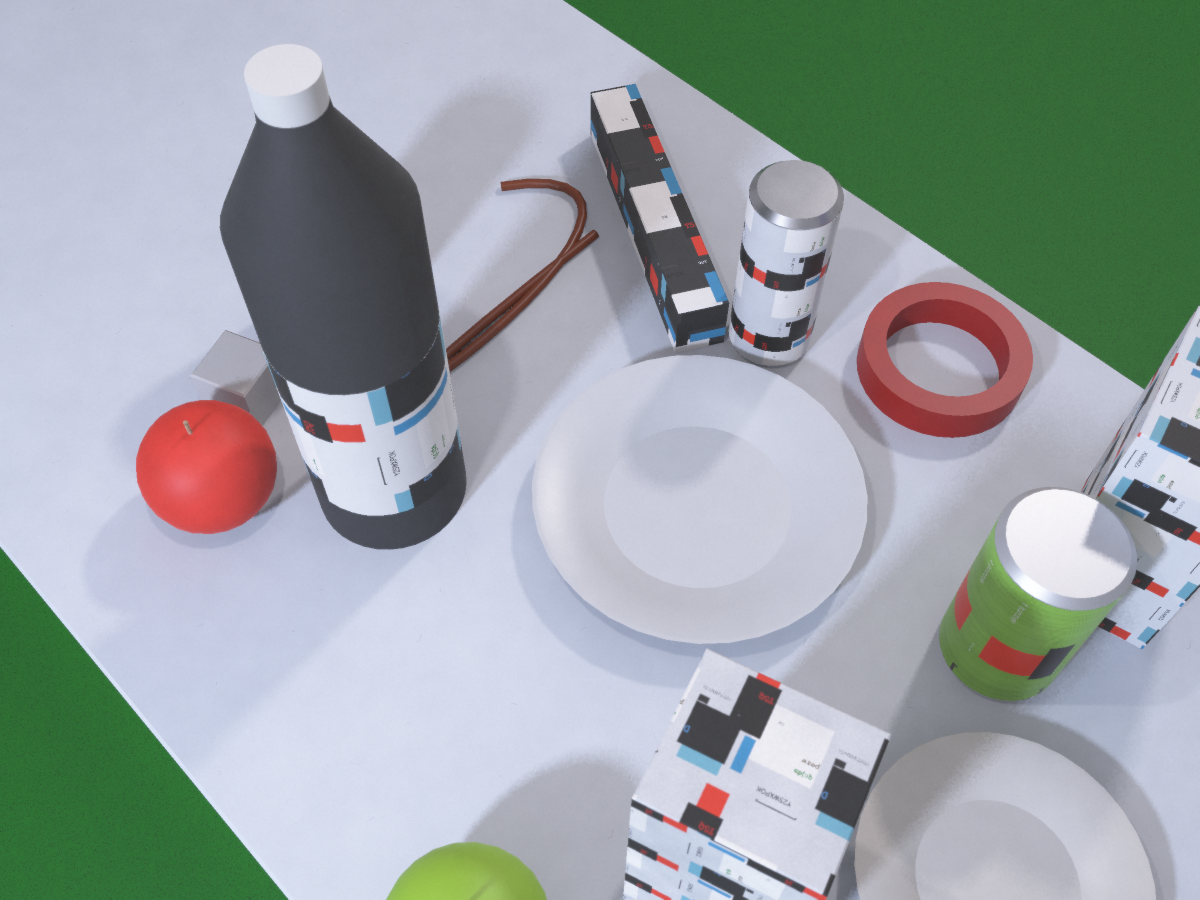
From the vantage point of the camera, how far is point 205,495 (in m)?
0.671

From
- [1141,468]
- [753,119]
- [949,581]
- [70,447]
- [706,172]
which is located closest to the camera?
[1141,468]

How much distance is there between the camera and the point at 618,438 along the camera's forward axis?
2.460ft

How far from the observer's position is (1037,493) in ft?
1.958

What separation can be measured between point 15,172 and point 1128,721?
2.650ft

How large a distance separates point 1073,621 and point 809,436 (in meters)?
0.209

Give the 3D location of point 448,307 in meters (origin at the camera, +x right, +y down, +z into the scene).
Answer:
(-0.100, -0.094, 0.814)

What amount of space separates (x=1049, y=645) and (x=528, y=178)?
0.475m

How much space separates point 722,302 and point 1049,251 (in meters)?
1.421

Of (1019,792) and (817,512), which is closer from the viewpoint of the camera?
(1019,792)

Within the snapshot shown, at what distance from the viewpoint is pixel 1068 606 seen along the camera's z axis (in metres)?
0.568

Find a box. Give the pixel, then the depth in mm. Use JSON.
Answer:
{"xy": [658, 220], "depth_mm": 801}

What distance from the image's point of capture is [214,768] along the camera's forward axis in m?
0.646

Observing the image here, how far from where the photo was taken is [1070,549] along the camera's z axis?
1.904 feet

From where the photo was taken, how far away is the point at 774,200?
0.684 meters

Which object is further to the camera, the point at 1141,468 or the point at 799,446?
the point at 799,446

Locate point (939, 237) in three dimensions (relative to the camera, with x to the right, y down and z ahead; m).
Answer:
(0.555, -0.347, 2.020)

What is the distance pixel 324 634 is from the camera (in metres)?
0.688
